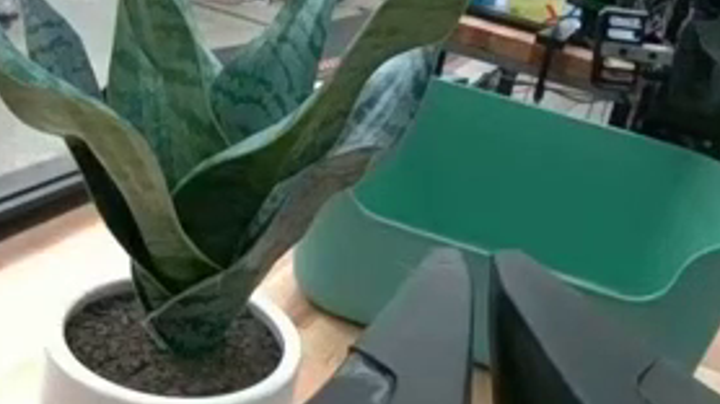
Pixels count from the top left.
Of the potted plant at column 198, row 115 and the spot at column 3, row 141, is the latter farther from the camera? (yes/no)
yes

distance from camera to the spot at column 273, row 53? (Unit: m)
Approximately 0.300 meters.

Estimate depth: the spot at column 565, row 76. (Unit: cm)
170.8 centimeters.

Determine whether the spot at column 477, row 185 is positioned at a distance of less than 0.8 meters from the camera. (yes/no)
yes

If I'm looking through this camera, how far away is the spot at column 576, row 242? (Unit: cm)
The camera is 61.3 centimeters from the spot at column 576, row 242.

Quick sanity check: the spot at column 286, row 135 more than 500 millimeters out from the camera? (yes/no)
no

